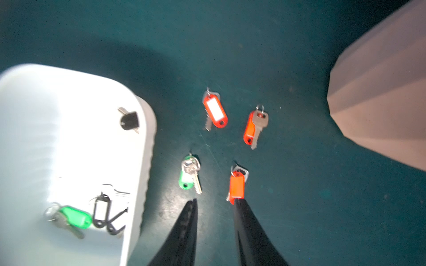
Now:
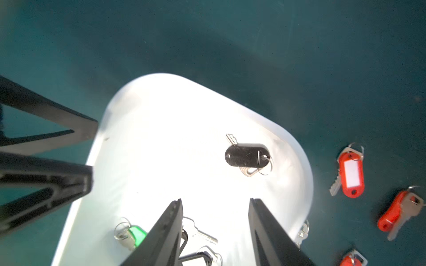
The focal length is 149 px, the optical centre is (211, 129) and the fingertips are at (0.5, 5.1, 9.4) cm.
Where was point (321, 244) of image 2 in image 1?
[215, 170]
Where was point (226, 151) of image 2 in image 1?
[120, 120]
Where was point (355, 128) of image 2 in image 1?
[208, 77]
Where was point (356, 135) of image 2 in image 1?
[211, 81]
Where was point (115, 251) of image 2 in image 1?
[51, 233]
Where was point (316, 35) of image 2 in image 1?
[160, 17]
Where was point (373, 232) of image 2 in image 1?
[245, 148]
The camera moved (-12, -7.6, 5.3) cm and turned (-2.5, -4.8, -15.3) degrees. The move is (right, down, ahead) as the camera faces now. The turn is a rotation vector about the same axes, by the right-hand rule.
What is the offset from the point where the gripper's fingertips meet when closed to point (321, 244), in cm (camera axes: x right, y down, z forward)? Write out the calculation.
Same point in image 1: (215, 170)
Lens distortion: small
With the camera's turn undone = (215, 170) rotated by (2.5, 4.8, 15.3) degrees = (217, 165)
Parallax in x = 217 − 321 = -104 px
Pixels from centre = 217 − 211 = 6 px
Depth = (focal length × move right − pixels from centre × move ahead) ÷ parallax = (149 × (-12) − 6 × 5.3) ÷ (-104) = (-1788 − 31.8) ÷ (-104) = -1819.8 ÷ (-104) = 17.5 cm
Right of the camera ≈ 13.0 cm
Down from the camera ≈ 12.6 cm
From the fingertips = (right, down, depth) − fingertips = (13.0, 12.6, 17.5) − (0.5, 5.1, 9.4) = (12.5, 7.5, 8.1) cm
Between the fingers? no
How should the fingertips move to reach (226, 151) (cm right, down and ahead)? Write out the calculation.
Same point in image 1: (120, 120)
Lens distortion: small
With the camera's turn undone = (120, 120) rotated by (2.5, 4.8, 15.3) degrees = (142, 93)
Parallax in x = 142 − 226 = -84 px
Pixels from centre = 142 − 211 = -69 px
Depth = (focal length × move right − pixels from centre × move ahead) ÷ parallax = (149 × (-12) − (-69) × 5.3) ÷ (-84) = (-1788 − (-365.7)) ÷ (-84) = -1422.3 ÷ (-84) = 16.9 cm
Right of the camera ≈ 1.7 cm
Down from the camera ≈ 2.3 cm
From the fingertips = (right, down, depth) − fingertips = (1.7, 2.3, 16.9) − (0.5, 5.1, 9.4) = (1.2, -2.8, 7.5) cm
Between the fingers? no
